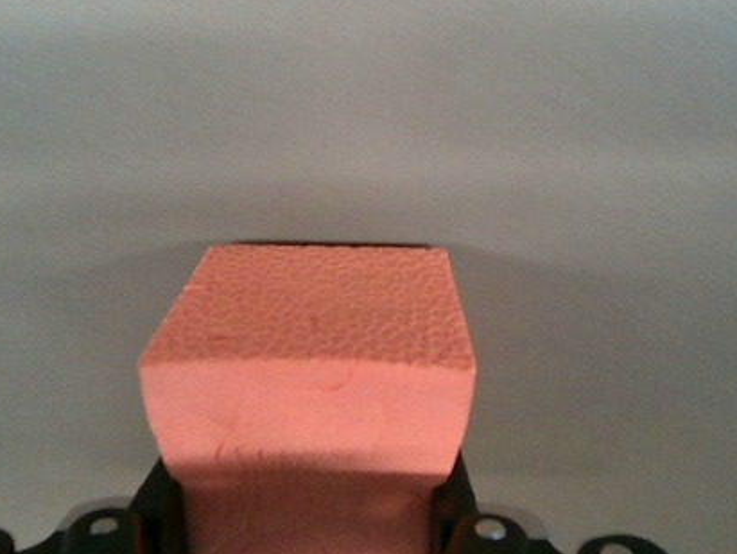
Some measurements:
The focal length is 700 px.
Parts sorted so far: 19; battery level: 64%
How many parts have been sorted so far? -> 19 parts have been sorted so far.
Estimate how far from the lens point (404, 121) is. -> 17.1 cm
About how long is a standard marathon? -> A standard marathon is about 42 kilometres long.
Which one's nearer, point (409, 77) or point (260, 468)? -> point (260, 468)
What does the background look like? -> A plain grey surface.
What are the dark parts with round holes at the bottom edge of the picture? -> They look like parts of the gripper.
Which is closer to where the photo was taken from, point (404, 160) or point (341, 544)? -> point (341, 544)
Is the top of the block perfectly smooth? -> No, it has a bumpy texture.
Tell me how far into the scene the orange block @ (311, 332) sits, measured from the camera. -> 13.5 cm
